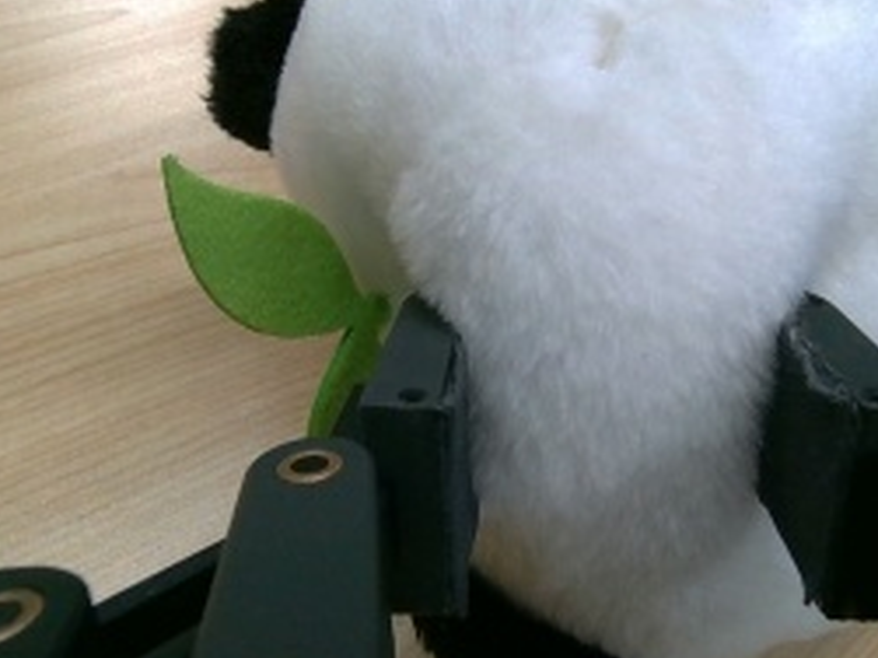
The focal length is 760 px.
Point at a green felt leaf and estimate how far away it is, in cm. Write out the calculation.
Pixel: (271, 267)
Endpoints: (175, 228), (361, 300)
Apparent size = sqrt((361 - 175)^2 + (300 - 228)^2) = 199 px
Real size ≈ 3.1 cm
Depth = focal length * real size / apparent size = 760 * 3.1 / 199 = 11.8 cm
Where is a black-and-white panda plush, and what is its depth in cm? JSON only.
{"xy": [624, 124], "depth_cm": 10.0}
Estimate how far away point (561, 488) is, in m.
0.10
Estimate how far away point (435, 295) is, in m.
0.09
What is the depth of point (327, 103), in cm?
10.6
